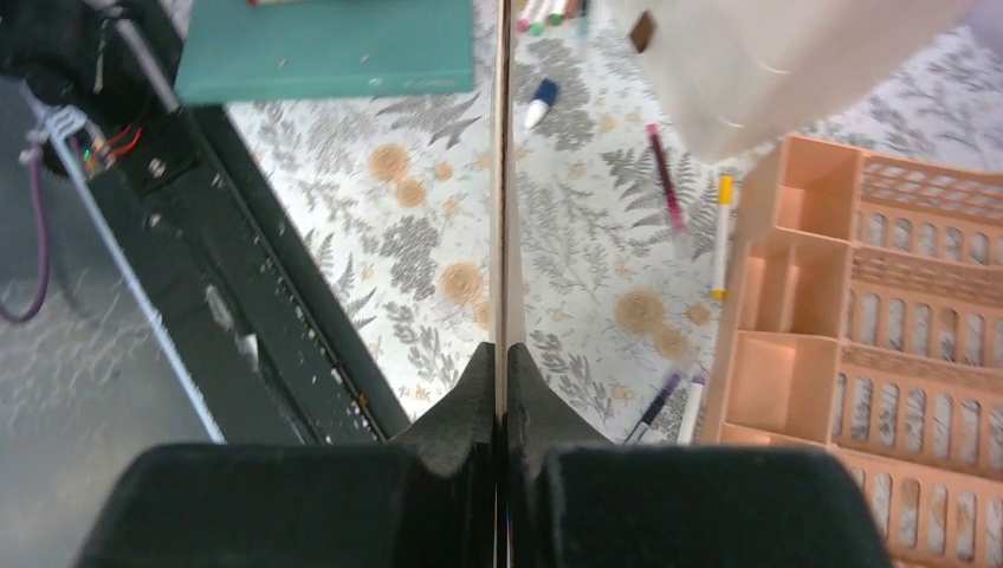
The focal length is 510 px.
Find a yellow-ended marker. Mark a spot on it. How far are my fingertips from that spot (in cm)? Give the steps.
Where the fingertips would meet: pixel (503, 352), depth ≈ 14.9 cm
Yellow-ended marker: pixel (725, 178), depth ≈ 49.9 cm
Ahead = object depth - fingertip depth = 49.9 - 14.9 = 35.0 cm
Right of the fingertips ≈ 21.5 cm
Down from the fingertips ≈ -12.8 cm
Straight-line distance = √(ahead² + right² + down²) = √(35.0² + 21.5² + (-12.8)²) = 43.0 cm
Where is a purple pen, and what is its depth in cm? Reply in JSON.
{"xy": [673, 381], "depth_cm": 46.9}
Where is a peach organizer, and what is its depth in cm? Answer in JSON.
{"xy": [900, 411], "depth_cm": 45.6}
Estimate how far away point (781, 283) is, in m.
0.435
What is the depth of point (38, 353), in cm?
49.2
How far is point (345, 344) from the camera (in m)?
0.489
